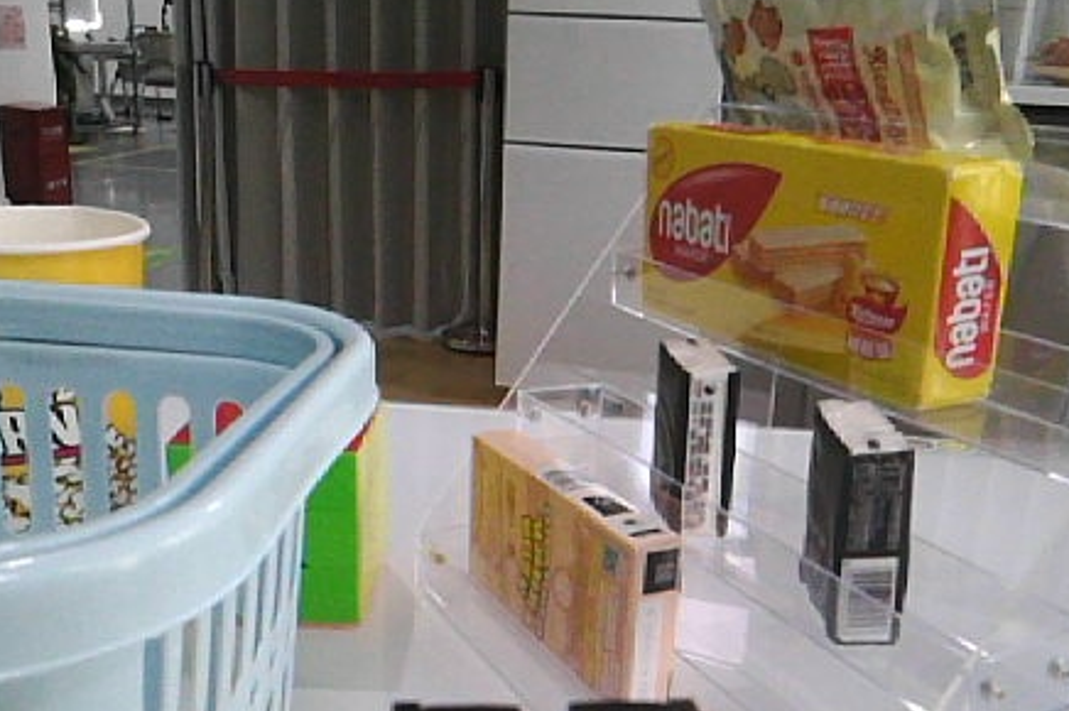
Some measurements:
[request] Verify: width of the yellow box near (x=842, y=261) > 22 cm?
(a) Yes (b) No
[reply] b
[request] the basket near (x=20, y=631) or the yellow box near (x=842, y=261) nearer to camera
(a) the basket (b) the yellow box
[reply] a
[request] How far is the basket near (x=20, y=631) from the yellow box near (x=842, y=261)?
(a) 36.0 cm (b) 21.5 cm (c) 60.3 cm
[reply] a
